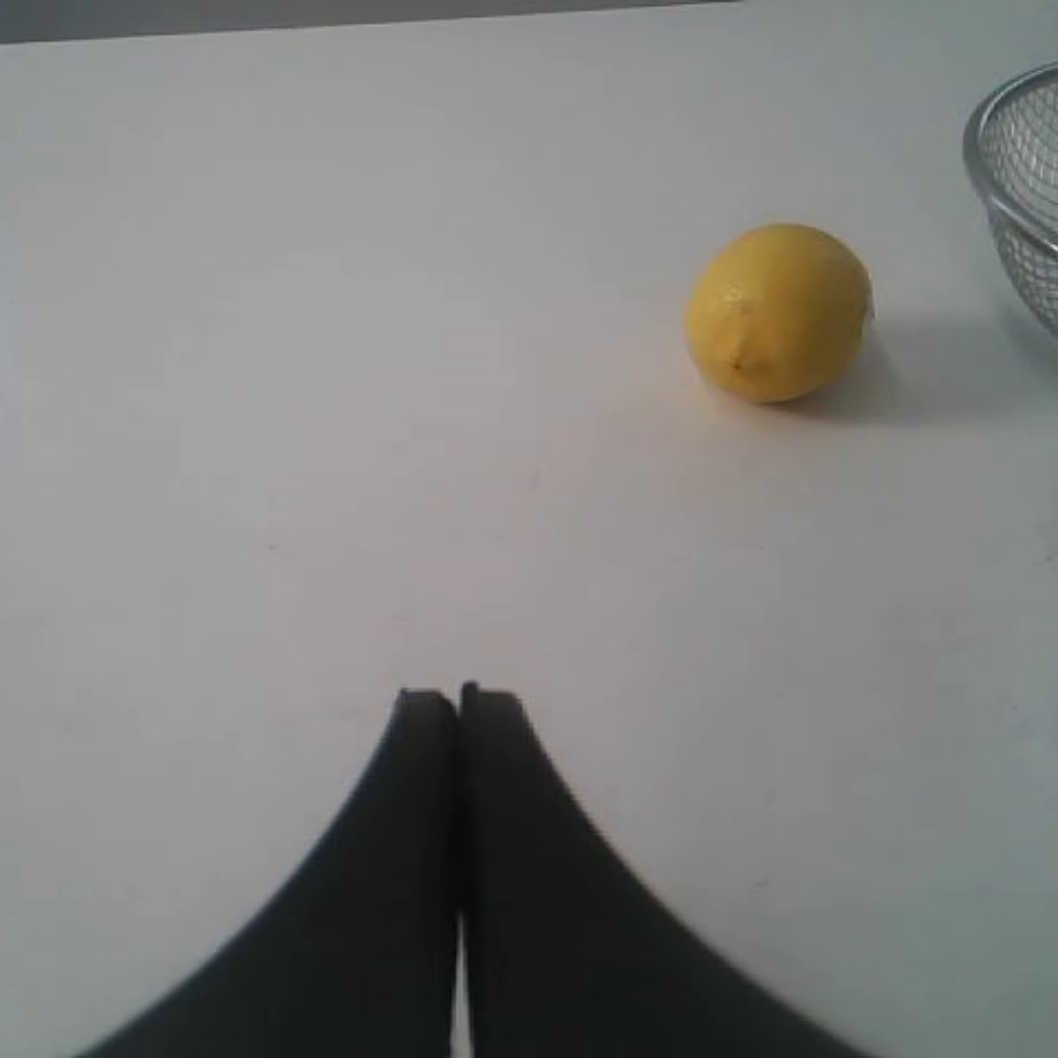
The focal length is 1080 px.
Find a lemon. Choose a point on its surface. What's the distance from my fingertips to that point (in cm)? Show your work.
Where the fingertips would meet: at (457, 769), depth ≈ 12.0 cm
Lemon: at (779, 311), depth ≈ 33.7 cm
Ahead = object depth - fingertip depth = 33.7 - 12.0 = 21.7 cm
Right of the fingertips ≈ 10.3 cm
Down from the fingertips ≈ -8.4 cm
Total distance = √(ahead² + right² + down²) = √(21.7² + 10.3² + (-8.4)²) = 25.4 cm
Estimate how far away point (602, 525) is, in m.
0.33
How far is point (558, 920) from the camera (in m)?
0.07
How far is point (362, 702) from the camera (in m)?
0.28
